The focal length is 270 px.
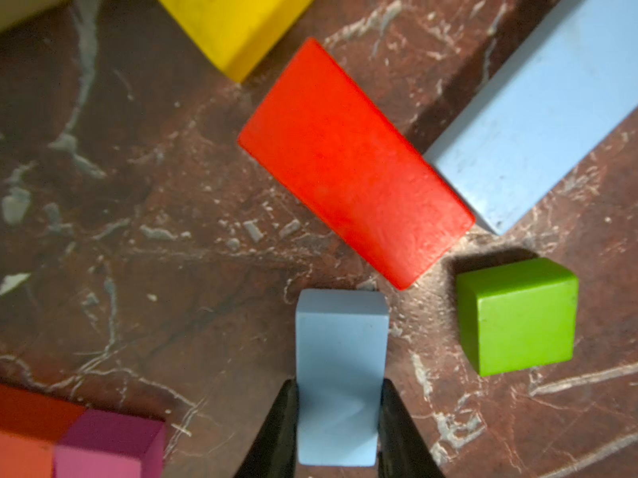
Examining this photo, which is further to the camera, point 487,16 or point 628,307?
point 628,307

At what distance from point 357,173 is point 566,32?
0.182 feet

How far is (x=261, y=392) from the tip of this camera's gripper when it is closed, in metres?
0.03

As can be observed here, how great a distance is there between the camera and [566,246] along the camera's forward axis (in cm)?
8.7

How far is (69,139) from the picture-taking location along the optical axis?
0.279 ft

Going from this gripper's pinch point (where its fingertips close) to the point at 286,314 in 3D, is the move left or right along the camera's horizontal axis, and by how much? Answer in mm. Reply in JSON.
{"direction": "left", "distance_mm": 19}

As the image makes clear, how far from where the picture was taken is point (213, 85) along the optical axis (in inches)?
3.09

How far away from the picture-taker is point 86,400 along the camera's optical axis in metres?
0.11

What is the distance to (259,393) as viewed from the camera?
0.11 metres

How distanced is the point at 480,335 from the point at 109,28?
0.13 metres

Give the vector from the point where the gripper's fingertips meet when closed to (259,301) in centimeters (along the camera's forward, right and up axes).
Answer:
(0.3, -2.8, 2.9)

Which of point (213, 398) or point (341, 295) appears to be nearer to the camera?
point (341, 295)

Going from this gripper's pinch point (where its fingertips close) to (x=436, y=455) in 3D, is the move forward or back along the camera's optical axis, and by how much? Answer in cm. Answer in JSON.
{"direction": "forward", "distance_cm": 2.2}

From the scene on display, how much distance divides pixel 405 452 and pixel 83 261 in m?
0.11

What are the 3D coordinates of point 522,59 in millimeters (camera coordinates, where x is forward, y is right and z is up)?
(63, 50, 42)

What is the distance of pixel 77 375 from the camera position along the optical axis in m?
0.11

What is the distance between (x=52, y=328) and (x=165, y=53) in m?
0.10

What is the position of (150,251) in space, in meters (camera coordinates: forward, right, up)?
(0.094, -0.056, -0.004)

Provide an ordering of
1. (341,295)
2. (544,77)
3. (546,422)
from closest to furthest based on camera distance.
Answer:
(544,77) < (341,295) < (546,422)

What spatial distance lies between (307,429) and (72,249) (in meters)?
0.10

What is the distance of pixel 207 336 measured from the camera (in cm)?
10.3

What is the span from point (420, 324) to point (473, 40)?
8.6 cm

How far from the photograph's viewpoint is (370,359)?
3.28 inches

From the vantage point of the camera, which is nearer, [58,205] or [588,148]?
[588,148]

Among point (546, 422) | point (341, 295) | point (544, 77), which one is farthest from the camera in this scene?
point (546, 422)

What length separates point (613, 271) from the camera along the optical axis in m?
0.09

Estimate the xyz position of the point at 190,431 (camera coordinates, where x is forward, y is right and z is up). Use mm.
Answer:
(117, -54, -76)
